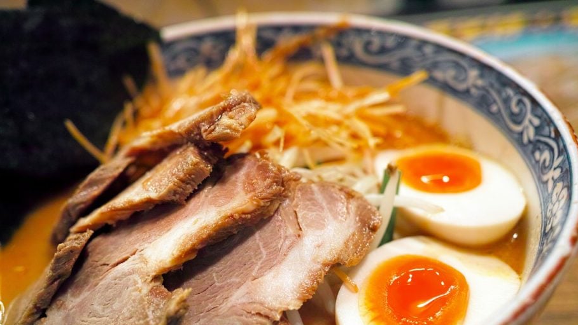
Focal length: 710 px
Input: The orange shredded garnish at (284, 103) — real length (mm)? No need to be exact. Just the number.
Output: 122
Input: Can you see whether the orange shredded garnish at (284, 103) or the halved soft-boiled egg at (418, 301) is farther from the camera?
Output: orange shredded garnish
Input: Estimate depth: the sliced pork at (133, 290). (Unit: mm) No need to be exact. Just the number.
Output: 190
